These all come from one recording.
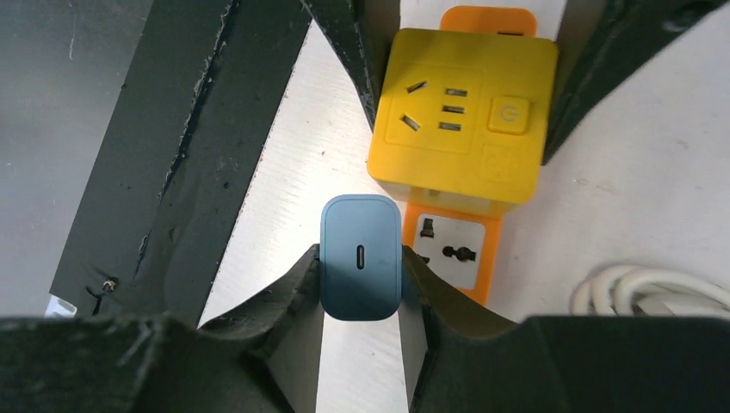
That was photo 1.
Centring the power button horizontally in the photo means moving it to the left.
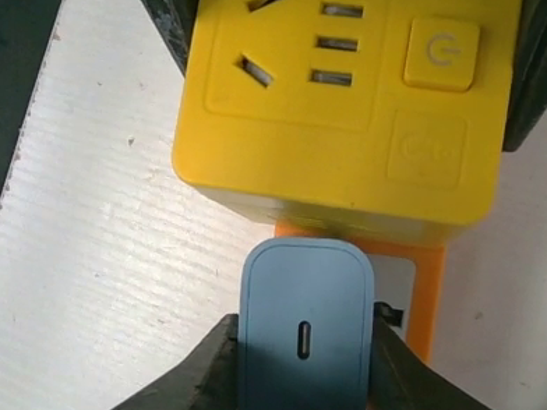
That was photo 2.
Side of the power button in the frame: right.
